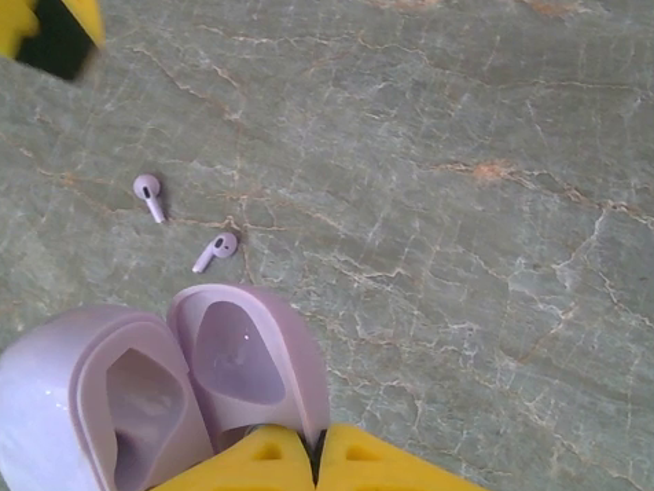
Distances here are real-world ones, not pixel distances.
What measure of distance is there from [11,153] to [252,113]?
18.1 centimetres

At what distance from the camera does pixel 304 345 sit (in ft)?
0.277

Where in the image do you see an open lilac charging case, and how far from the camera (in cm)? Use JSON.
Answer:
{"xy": [138, 407], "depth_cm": 7.8}

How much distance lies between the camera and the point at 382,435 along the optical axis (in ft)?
0.920

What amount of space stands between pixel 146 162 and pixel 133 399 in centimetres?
29.3

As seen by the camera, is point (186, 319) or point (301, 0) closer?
point (186, 319)

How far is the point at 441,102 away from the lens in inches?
12.08

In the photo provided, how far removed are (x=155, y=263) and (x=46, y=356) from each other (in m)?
0.270

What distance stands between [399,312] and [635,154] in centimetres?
14.7

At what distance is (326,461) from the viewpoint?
76 millimetres

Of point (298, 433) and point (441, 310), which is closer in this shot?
point (298, 433)

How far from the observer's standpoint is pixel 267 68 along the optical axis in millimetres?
338

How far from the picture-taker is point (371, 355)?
29.0 cm

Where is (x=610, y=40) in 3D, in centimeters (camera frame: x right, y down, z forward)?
(15.3, -11.1, 29.1)

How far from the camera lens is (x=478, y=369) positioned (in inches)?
10.85

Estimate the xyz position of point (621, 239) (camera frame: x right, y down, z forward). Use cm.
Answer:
(14.8, -0.3, 27.1)

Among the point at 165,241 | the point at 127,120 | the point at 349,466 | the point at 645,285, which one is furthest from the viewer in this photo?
the point at 127,120

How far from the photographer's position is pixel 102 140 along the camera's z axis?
358 millimetres
